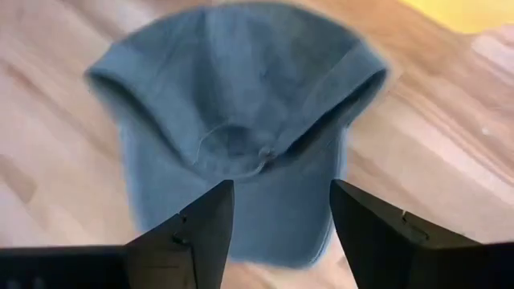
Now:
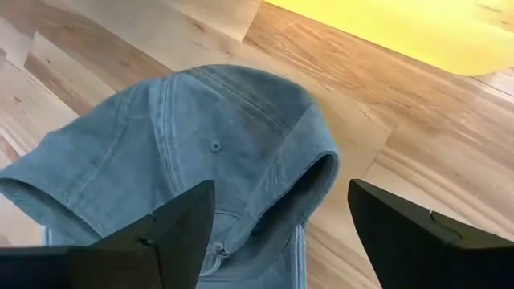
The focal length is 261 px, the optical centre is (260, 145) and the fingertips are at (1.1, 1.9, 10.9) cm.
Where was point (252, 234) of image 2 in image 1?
[293, 144]
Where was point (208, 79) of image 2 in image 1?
[263, 14]
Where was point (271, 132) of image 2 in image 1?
[313, 64]
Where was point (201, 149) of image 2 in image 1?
[251, 72]
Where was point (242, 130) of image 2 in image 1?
[289, 60]
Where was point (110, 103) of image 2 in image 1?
[160, 27]
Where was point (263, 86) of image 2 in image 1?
[314, 24]
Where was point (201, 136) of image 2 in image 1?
[253, 62]
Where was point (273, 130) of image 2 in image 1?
[316, 63]
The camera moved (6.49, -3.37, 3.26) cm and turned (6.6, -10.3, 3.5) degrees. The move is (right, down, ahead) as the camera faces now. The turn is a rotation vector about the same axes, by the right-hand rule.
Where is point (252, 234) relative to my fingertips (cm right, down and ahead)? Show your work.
Match in image 1: (293, 144)
Lens distortion: small
Corrected for the turn = (293, 144) rotated by (-6.6, 10.3, -3.5) degrees = (344, 171)
Parallax in x = 344 − 252 = 92 px
Pixels from centre = 344 − 260 = 84 px
Depth = (focal length × move right − pixels from centre × move ahead) ÷ parallax = (261 × 6.49 − 84 × 3.26) ÷ 92 = (1693.89 − 273.84) ÷ 92 = 1420.05 ÷ 92 = 15.4 cm
Right of the camera = (x − centre x) × depth ÷ focal length = (252 − 260) × 15.4 ÷ 261 = -0.5 cm
Down from the camera = (y − centre y) × depth ÷ focal length = (234 − 145) × 15.4 ÷ 261 = 5.3 cm
From the fingertips = (right, down, depth) − fingertips = (-0.5, 5.3, 15.4) − (1.1, 1.9, 10.9) = (-1.6, 3.4, 4.5) cm
Would closing now pinch that exact spot? no
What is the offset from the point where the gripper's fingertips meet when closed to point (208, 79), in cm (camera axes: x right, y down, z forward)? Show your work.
Match in image 1: (263, 14)
Lens distortion: small
Corrected for the turn = (263, 14) rotated by (-6.6, 10.3, -3.5) degrees = (302, 47)
Parallax in x = 302 − 208 = 94 px
Pixels from centre = 302 − 260 = 42 px
Depth = (focal length × move right − pixels from centre × move ahead) ÷ parallax = (261 × 6.49 − 42 × 3.26) ÷ 94 = (1693.89 − 136.92) ÷ 94 = 1556.97 ÷ 94 = 16.6 cm
Right of the camera = (x − centre x) × depth ÷ focal length = (208 − 260) × 16.6 ÷ 261 = -3.3 cm
Down from the camera = (y − centre y) × depth ÷ focal length = (79 − 145) × 16.6 ÷ 261 = -4.2 cm
From the fingertips = (right, down, depth) − fingertips = (-3.3, -4.2, 16.6) − (1.1, 1.9, 10.9) = (-4.4, -6.1, 5.7) cm
Would closing now pinch that exact spot? no
